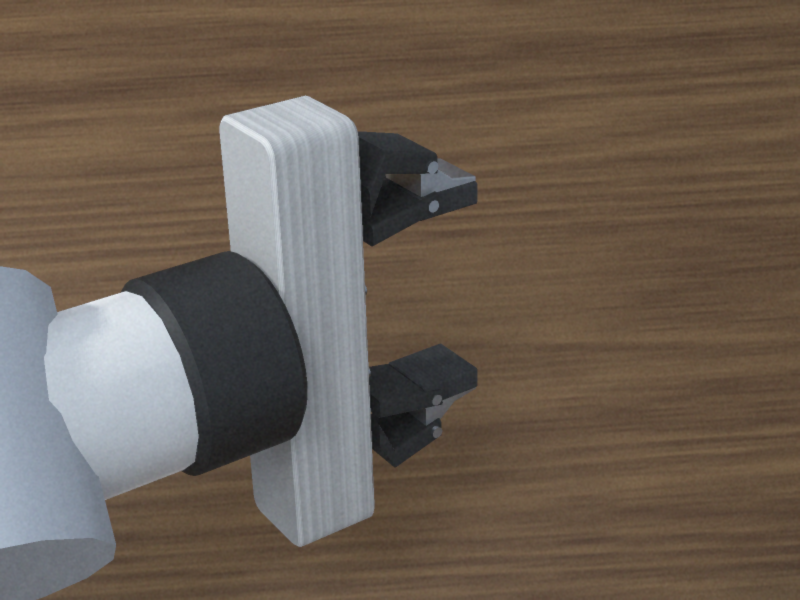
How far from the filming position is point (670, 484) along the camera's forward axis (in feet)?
2.231

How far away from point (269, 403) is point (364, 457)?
70 millimetres

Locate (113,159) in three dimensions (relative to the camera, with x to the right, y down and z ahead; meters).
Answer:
(-0.153, -0.075, 0.735)

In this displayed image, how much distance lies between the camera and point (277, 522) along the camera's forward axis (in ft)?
1.729

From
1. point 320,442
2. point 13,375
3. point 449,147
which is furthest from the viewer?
point 449,147

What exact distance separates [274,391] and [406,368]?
0.096m

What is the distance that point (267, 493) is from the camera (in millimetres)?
527

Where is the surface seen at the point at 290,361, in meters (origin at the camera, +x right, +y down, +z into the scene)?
(-0.036, 0.020, 0.458)

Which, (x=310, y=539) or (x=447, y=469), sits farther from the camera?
(x=447, y=469)

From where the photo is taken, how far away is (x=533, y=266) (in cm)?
72.0

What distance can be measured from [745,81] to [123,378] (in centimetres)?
45.5

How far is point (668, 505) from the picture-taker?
676mm

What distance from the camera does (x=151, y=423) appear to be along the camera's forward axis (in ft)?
1.439

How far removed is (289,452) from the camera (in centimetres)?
49.8

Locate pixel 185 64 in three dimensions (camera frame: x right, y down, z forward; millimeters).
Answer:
(-118, -129, 757)

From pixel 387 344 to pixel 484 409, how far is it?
59mm

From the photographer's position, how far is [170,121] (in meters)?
0.744

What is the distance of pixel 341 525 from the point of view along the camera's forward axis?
523 mm

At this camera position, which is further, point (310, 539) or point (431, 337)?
point (431, 337)

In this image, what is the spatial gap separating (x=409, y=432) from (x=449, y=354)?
36 mm

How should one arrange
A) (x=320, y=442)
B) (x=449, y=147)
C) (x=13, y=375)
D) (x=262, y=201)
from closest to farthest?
(x=13, y=375)
(x=262, y=201)
(x=320, y=442)
(x=449, y=147)

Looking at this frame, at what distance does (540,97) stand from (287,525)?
329 millimetres

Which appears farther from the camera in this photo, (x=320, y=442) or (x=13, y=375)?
(x=320, y=442)
